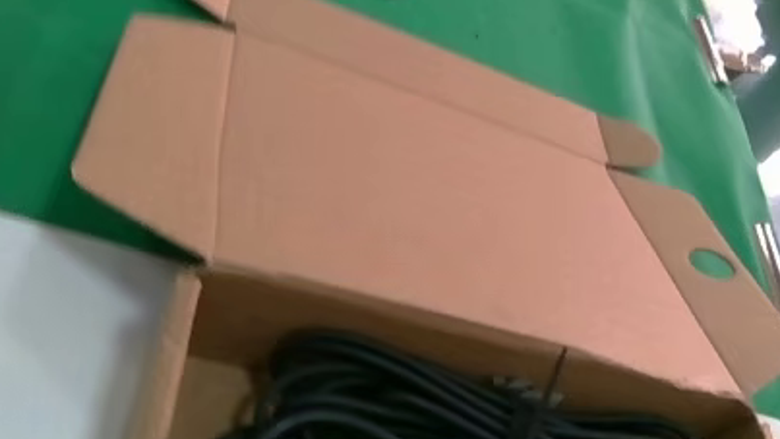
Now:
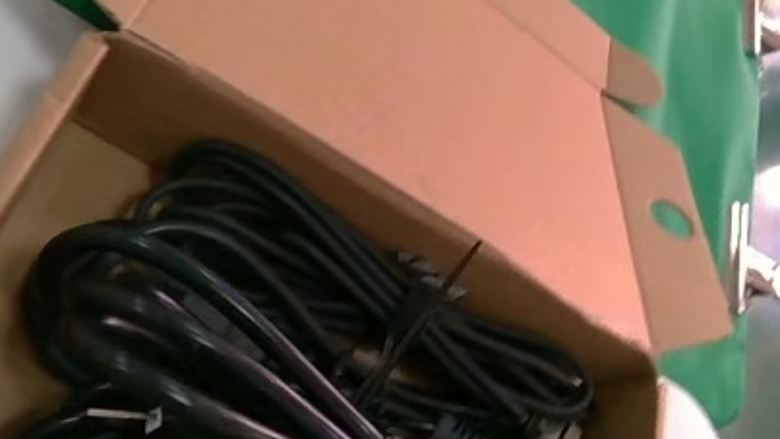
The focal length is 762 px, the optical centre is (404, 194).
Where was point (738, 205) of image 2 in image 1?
[760, 226]
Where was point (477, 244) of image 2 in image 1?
[563, 351]
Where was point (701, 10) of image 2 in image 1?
[663, 60]
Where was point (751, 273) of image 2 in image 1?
out of view
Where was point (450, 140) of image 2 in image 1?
[501, 260]
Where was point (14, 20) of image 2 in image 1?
[96, 275]
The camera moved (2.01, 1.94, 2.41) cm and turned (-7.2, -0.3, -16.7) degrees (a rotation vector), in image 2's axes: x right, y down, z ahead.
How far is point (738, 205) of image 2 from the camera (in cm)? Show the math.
In image 1: (760, 226)
Lens distortion: small
Corrected for the turn = (760, 226) rotated by (7.2, 0.3, 16.7) degrees = (752, 233)
Shift in y = 233 − 205 = 28 px
Pixels from centre = 233 − 194 = 39 px
Depth = (focal length × move down − pixels from centre × move ahead) / shift = (762 × 1.94 − 39 × 2.41) / 28 = (1478.28 − 93.99) / 28 = 1384.29 / 28 = 49.4 cm
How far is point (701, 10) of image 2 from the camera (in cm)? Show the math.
In image 1: (663, 60)
Lens distortion: small
Corrected for the turn = (663, 60) rotated by (7.2, 0.3, 16.7) degrees = (716, 44)
Shift in y = 44 − 10 = 34 px
Pixels from centre = 44 − 194 = -150 px
Depth = (focal length × move down − pixels from centre × move ahead) / shift = (762 × 1.94 − (-150) × 2.41) / 34 = (1478.28 − (-361.5)) / 34 = 1839.78 / 34 = 54.1 cm
